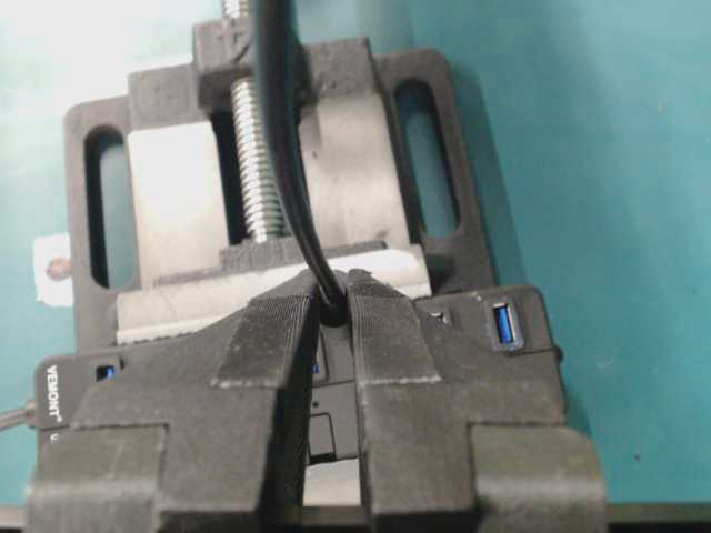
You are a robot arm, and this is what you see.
[INFO] pixel [318, 452] camera depth (centimeters): 22.0
[INFO] pixel [69, 270] z-depth (centimeters): 29.1
[INFO] depth to the fixed hub at [506, 334] (centimeters): 22.8
[INFO] camera-to-pixel [387, 347] distance (centimeters): 10.7
[INFO] closer to camera (pixel [256, 176] vs pixel [680, 163]): pixel [256, 176]
[INFO] Distance (pixel [318, 452], the fixed hub at [506, 334]) (centimeters): 6.9
